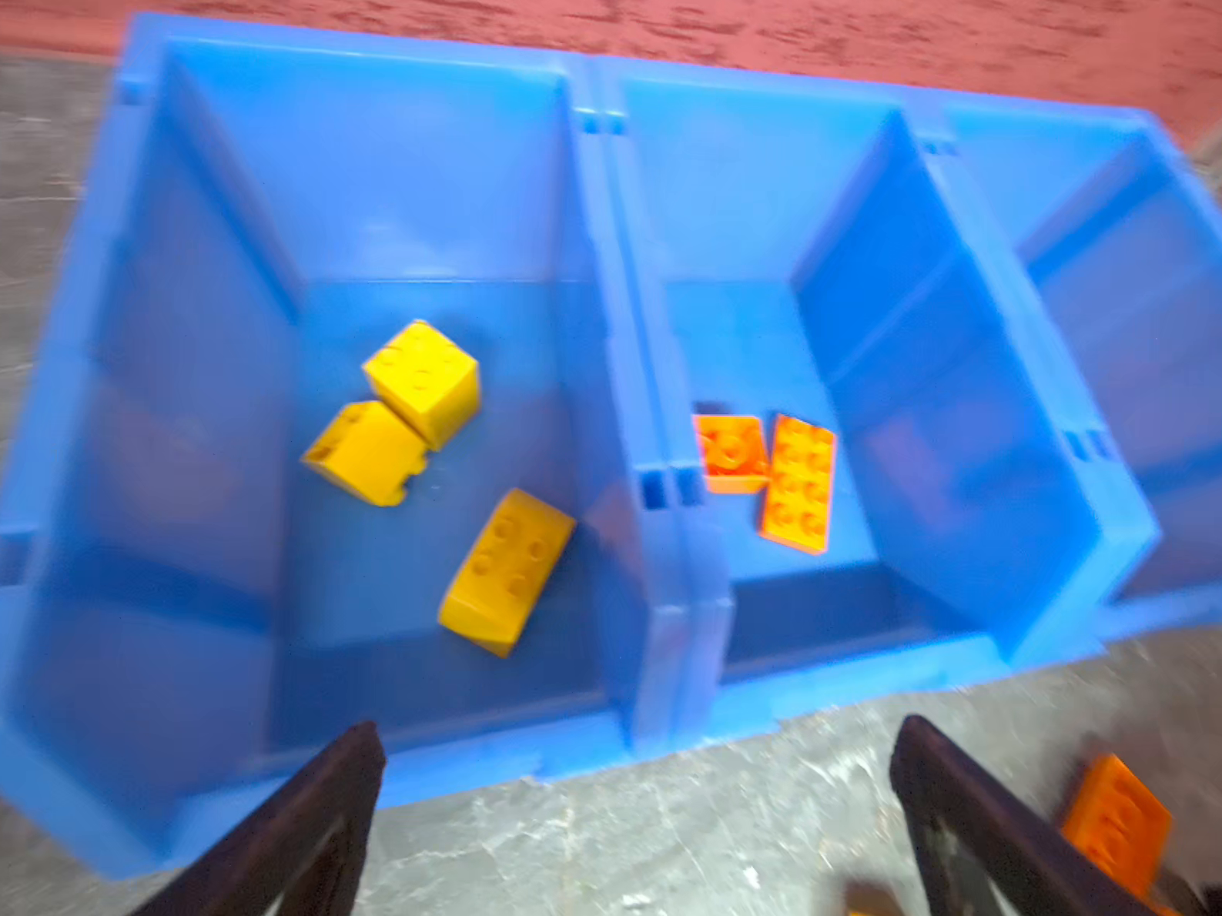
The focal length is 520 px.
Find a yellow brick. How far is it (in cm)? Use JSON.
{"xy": [367, 450], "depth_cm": 21.4}
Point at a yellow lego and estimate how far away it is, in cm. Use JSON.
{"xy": [496, 588], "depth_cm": 21.0}
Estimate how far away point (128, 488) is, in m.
0.134
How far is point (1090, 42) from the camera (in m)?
0.404
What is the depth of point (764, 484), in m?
0.261
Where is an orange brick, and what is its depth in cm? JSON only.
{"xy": [798, 496], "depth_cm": 26.5}
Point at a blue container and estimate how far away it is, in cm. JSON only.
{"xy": [962, 277], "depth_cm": 21.2}
